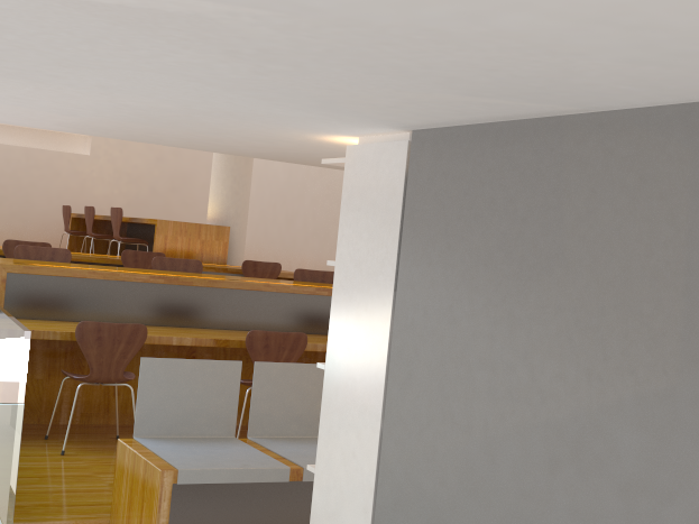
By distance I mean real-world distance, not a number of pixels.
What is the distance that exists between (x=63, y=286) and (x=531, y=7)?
4.83 m

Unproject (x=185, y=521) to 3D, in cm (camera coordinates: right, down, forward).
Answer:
(-69, 109, 415)

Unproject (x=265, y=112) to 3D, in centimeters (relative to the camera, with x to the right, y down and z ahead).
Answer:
(-23, -41, 273)

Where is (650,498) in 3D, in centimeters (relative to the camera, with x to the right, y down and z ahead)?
(59, 46, 202)

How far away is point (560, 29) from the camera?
1485 millimetres

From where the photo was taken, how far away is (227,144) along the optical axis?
3763 mm

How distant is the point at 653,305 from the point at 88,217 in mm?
9219

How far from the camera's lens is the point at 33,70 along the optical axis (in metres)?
2.31

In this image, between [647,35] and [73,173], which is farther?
[73,173]

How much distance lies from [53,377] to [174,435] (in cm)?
188

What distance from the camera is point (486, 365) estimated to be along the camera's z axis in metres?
2.48

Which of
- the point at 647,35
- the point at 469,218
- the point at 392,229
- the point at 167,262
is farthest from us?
the point at 167,262

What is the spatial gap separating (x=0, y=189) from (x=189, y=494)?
29.2 ft

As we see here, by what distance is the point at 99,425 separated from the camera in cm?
585

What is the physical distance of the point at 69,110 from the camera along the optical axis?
310cm

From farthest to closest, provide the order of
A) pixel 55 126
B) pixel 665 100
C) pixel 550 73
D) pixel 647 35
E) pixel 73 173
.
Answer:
pixel 73 173 → pixel 55 126 → pixel 665 100 → pixel 550 73 → pixel 647 35

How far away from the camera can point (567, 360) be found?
7.36ft

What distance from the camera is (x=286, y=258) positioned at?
12.5 meters

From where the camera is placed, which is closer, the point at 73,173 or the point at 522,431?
the point at 522,431

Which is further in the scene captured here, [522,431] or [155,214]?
[155,214]

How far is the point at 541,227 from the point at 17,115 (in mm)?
1948

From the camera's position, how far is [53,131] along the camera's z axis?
12558 millimetres

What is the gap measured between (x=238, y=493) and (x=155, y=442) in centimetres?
49
